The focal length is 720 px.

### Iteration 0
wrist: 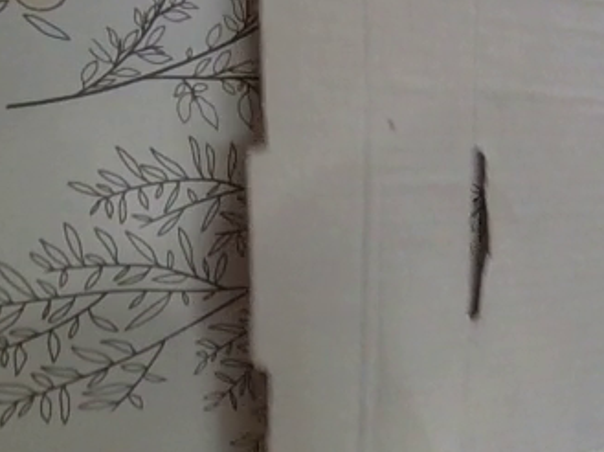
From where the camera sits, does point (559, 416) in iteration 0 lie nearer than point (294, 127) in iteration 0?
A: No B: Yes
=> A

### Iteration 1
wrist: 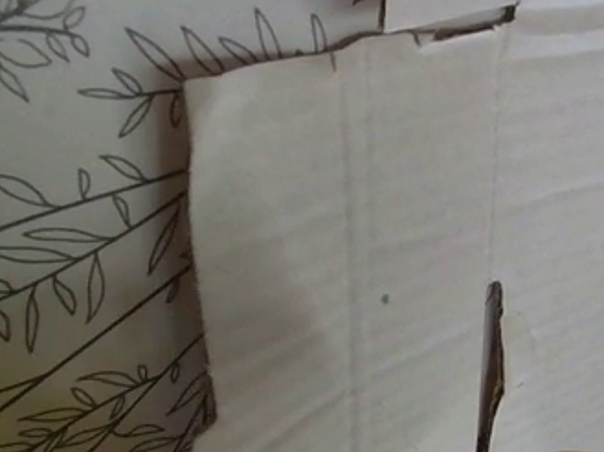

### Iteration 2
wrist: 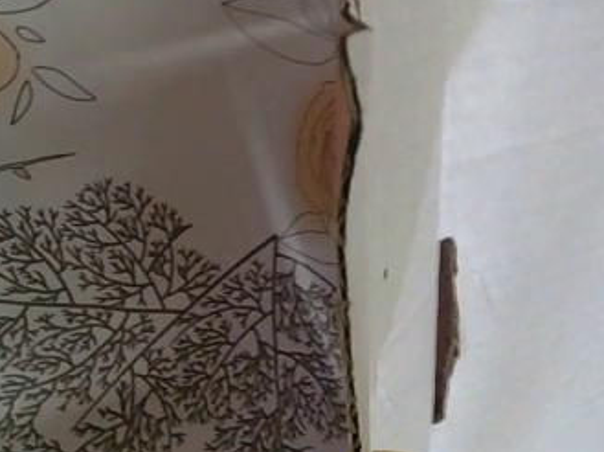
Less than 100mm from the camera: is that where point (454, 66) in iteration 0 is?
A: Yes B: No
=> B

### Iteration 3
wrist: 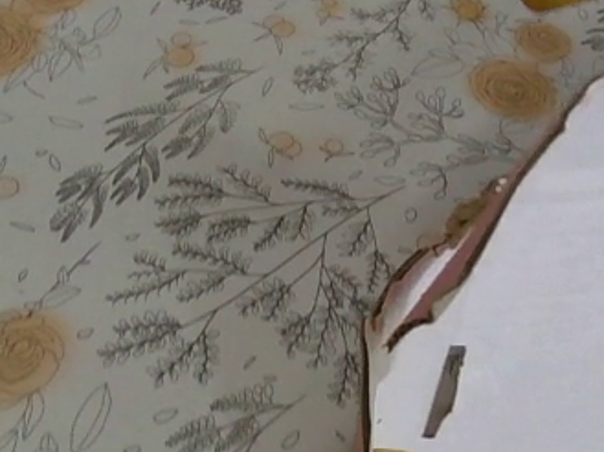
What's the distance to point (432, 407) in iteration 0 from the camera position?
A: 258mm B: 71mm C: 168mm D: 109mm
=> C
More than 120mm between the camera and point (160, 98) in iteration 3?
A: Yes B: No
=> A
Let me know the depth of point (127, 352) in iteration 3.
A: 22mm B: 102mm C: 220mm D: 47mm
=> C
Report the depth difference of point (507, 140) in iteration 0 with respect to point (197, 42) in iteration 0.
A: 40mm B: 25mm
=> A
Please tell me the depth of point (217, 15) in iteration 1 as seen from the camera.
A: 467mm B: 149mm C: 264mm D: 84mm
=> D
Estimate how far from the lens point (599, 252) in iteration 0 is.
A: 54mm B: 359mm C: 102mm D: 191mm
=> D
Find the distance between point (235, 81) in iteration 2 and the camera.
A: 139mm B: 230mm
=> A
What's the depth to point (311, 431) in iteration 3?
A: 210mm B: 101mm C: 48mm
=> A
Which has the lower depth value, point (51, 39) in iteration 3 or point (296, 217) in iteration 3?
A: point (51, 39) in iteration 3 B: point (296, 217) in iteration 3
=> B
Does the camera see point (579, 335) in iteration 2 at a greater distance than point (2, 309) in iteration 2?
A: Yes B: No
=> A
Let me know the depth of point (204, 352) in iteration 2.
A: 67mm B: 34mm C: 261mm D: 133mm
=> D
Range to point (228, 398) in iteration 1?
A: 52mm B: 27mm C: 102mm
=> C
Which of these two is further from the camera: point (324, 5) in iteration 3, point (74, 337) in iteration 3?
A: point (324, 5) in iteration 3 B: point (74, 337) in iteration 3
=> A
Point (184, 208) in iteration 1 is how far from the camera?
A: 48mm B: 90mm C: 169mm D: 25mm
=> B
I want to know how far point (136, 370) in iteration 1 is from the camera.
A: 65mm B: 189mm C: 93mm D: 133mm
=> C
